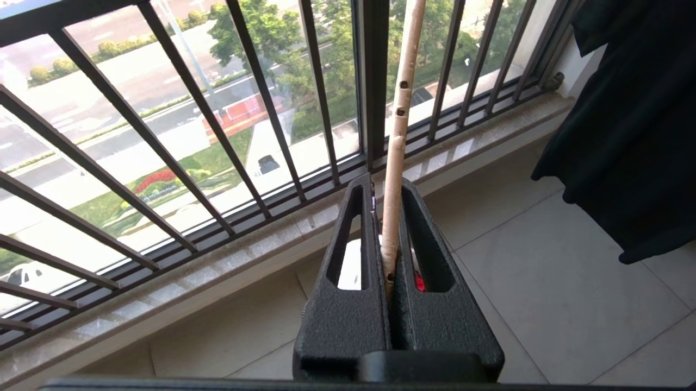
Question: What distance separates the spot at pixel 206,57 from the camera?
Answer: 66.2 centimeters

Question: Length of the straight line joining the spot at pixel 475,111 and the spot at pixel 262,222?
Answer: 84.5 centimeters

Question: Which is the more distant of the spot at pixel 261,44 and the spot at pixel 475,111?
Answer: The spot at pixel 475,111

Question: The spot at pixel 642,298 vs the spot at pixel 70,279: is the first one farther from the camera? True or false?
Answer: True

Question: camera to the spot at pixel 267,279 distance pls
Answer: 137.0 centimeters

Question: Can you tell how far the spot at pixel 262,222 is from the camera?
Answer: 114.2 centimeters

